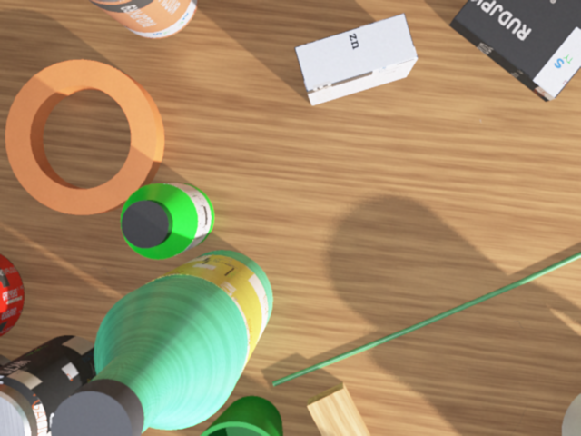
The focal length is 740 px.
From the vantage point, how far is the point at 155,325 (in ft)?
1.130

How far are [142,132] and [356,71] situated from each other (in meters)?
0.168

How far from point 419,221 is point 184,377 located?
270 millimetres

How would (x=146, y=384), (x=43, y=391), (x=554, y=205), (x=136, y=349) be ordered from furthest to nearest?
1. (x=554, y=205)
2. (x=43, y=391)
3. (x=136, y=349)
4. (x=146, y=384)

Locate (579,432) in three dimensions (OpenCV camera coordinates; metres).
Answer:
(0.202, 0.150, 0.517)

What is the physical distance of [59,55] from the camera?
0.565 metres

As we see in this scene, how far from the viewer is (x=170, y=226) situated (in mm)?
462

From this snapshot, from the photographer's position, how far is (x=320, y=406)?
1.791ft

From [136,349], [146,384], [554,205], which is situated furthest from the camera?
[554,205]

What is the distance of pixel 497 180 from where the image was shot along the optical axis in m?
0.547

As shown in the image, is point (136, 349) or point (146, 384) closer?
point (146, 384)

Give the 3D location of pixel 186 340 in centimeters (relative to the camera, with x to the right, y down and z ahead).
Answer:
(-4.9, 5.7, 34.5)

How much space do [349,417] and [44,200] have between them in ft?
0.907

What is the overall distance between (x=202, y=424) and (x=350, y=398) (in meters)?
0.117

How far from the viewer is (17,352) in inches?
22.77

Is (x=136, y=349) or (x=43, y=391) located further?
(x=43, y=391)

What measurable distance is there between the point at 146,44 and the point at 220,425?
11.23 inches

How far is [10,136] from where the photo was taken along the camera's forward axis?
0.546 metres

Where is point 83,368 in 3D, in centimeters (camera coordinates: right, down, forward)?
(-14.7, 10.7, 52.5)

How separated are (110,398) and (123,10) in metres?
0.281

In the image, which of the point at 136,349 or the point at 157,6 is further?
the point at 157,6

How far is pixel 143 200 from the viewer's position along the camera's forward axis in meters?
0.474

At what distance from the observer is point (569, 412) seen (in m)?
0.545
